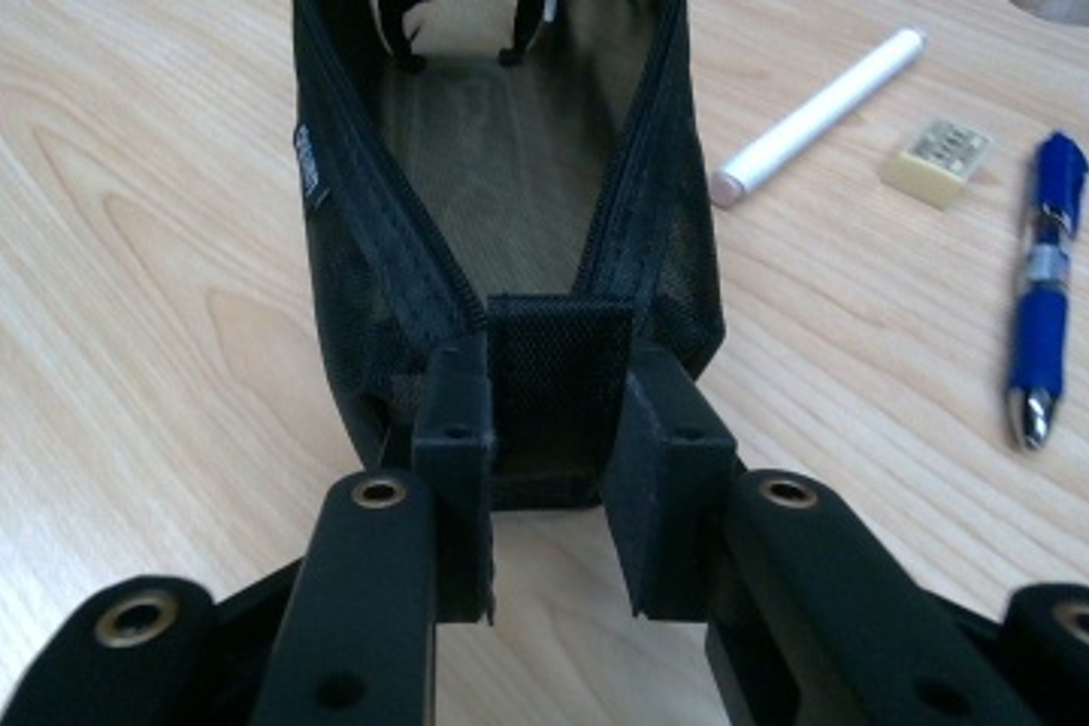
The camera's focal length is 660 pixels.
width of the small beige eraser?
Close to 2.1 centimeters.
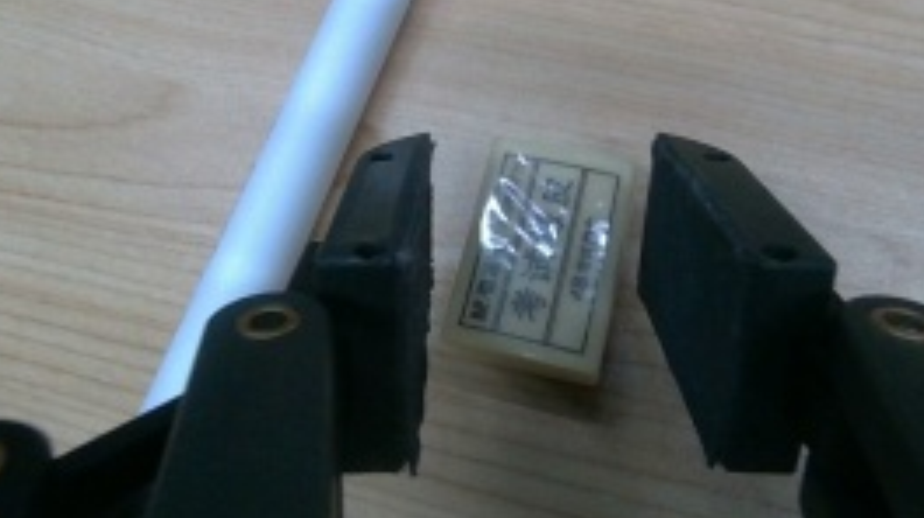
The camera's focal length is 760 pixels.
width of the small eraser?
Close to 2.1 centimeters.
